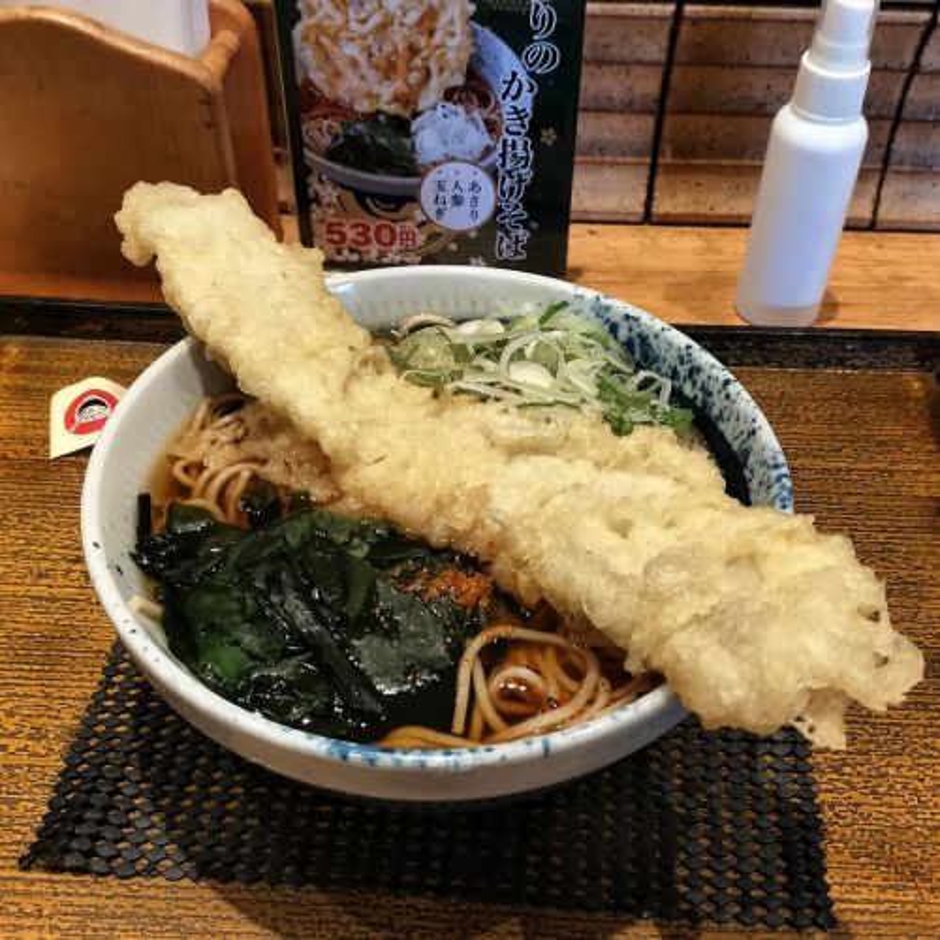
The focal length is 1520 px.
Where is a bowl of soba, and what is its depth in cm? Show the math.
Position in the image: (363, 583)
Endpoints: (121, 640), (764, 420)
Size in the image = √((764 - 121)² + (640 - 420)²) = 680 px
Real size ≈ 19.1 cm
Distance = focal length × real size / size in the image = 1520 × 19.1 / 680 = 42.7 cm
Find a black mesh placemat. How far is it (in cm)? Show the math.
Position in the image: (506, 850)
Endpoints: (55, 799), (822, 850)
Size in the image = √((822 - 55)² + (850 - 799)²) = 769 px
Real size ≈ 20.6 cm
Distance = focal length × real size / size in the image = 1520 × 20.6 / 769 = 40.7 cm
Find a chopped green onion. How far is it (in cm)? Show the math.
Position in the image: (538, 369)
Endpoints: (388, 346), (689, 414)
Size in the image = √((689 - 388)² + (414 - 346)²) = 309 px
Real size ≈ 9.6 cm
Distance = focal length × real size / size in the image = 1520 × 9.6 / 309 = 47.2 cm
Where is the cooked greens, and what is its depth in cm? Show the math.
Position in the image: (314, 611)
Endpoints: (138, 563), (457, 657)
Size in the image = √((457 - 138)² + (657 - 563)²) = 333 px
Real size ≈ 9.2 cm
Distance = focal length × real size / size in the image = 1520 × 9.2 / 333 = 42.0 cm
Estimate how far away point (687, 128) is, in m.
0.63
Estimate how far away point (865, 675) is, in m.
0.36
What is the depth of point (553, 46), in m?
0.53
